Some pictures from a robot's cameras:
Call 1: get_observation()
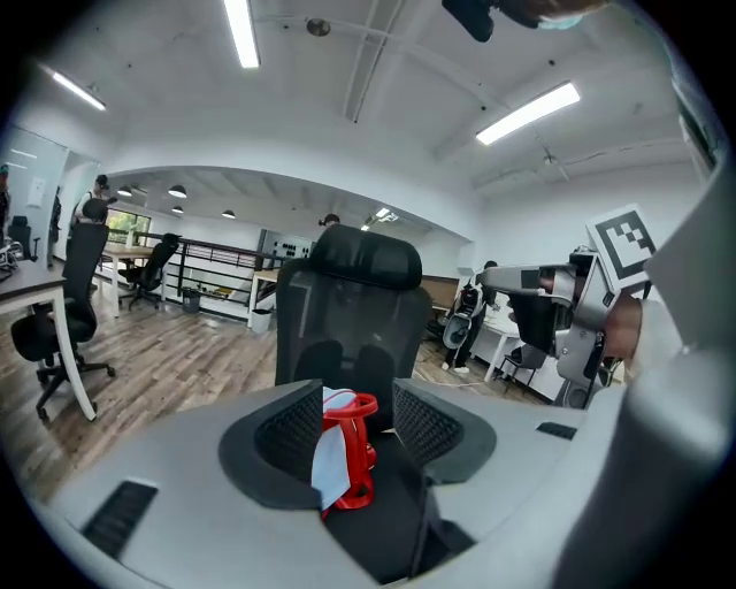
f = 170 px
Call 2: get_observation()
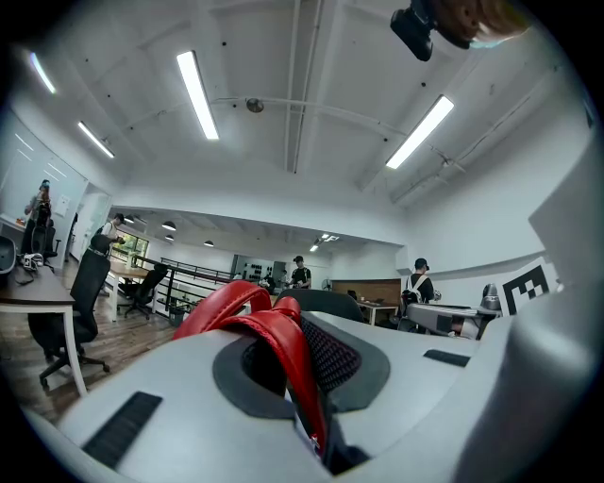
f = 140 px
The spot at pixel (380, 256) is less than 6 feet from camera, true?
No
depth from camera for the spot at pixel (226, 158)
Approximately 9.4 feet
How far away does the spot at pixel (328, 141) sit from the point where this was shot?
Approximately 7.4 feet
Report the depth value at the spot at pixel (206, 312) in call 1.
Approximately 6.6 feet
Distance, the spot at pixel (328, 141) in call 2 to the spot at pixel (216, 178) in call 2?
Approximately 8.0 feet
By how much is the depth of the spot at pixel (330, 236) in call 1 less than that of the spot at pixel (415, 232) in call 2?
7.4 feet
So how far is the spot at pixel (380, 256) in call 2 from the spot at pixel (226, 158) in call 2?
Approximately 16.4 feet
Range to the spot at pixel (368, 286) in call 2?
Approximately 14.3 feet
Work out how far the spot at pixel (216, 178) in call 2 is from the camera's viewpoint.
Approximately 8.9 feet
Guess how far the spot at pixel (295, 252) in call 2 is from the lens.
Approximately 16.3 feet
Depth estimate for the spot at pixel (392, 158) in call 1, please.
Approximately 7.9 feet
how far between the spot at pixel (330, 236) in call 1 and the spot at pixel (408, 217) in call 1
Approximately 9.2 feet
